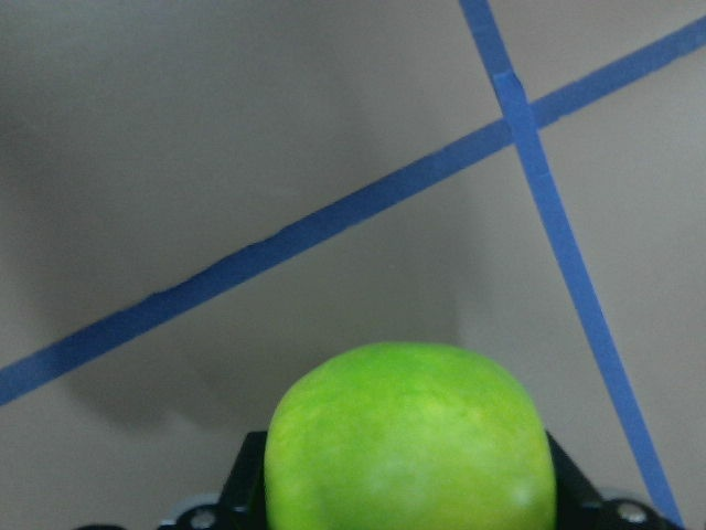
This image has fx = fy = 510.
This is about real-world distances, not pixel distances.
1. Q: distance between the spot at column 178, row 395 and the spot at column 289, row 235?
About 0.063 metres
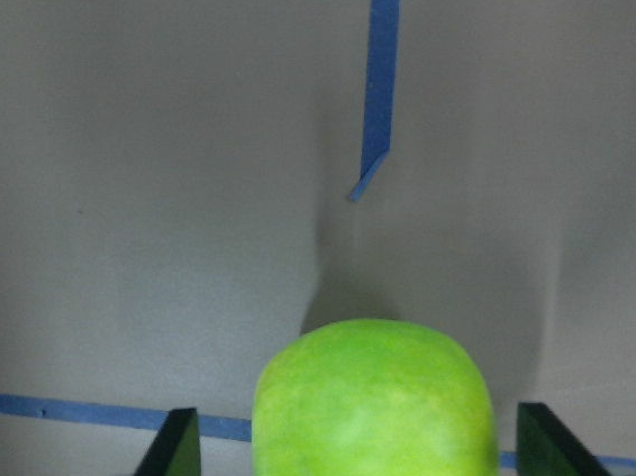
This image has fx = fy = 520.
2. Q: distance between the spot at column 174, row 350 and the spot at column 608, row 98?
About 0.186 metres
